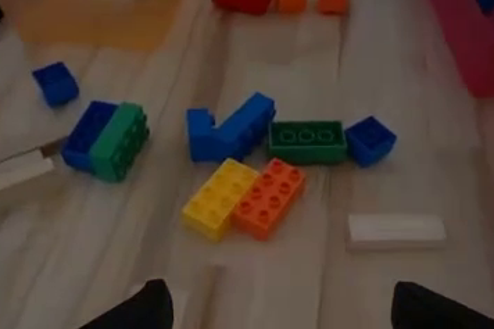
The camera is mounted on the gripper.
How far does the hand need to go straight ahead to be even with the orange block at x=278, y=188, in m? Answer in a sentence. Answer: The along-axis distance from the fingertips to the orange block at x=278, y=188 works out to 0.244 m.
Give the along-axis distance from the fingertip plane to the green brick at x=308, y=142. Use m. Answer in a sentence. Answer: Only counting the approach direction, the green brick at x=308, y=142 is forward of the fingertip plane by 0.284 m.
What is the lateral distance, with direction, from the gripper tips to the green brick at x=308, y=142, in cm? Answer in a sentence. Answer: I need to move sideways to line up with the green brick at x=308, y=142, and the move is 3.9 cm right.
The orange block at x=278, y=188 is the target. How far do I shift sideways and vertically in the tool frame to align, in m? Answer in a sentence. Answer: The in-plane displacement from the gripper axis to the orange block at x=278, y=188 amounts to 0.012 m right and 0.035 m down.
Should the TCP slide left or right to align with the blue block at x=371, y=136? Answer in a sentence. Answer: Relative to the end effector, the blue block at x=371, y=136 falls on the right.
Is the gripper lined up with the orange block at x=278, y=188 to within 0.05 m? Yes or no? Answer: yes
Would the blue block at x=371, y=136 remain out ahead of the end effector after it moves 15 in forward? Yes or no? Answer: no
